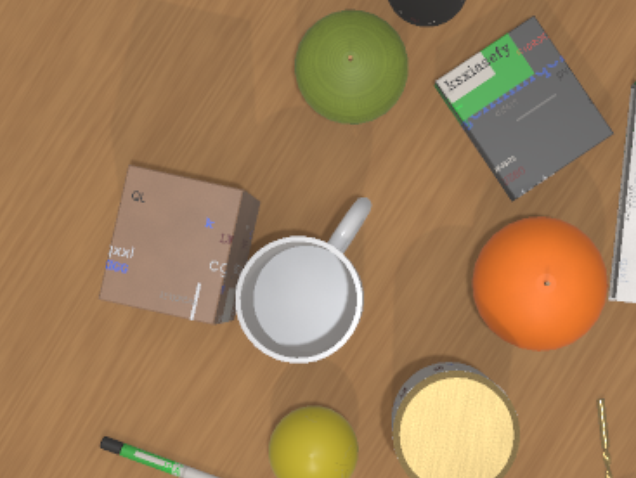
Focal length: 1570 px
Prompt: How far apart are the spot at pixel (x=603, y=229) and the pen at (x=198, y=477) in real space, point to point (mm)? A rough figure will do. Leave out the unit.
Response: 307

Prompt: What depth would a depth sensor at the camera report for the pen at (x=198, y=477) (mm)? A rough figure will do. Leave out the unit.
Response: 1011

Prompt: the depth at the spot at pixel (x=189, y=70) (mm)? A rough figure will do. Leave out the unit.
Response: 1028

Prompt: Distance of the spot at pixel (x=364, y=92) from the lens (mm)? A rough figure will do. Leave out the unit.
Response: 962

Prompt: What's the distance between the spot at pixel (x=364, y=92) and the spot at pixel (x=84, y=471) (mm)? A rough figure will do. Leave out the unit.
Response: 307

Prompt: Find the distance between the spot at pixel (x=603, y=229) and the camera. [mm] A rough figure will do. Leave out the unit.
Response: 1014

